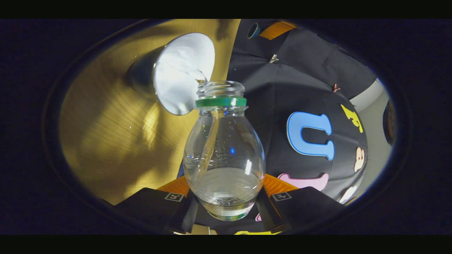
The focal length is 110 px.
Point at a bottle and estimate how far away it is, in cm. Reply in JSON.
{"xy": [223, 161], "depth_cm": 7.1}
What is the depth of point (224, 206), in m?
0.074
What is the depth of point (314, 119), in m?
0.404
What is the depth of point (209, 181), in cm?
7.2
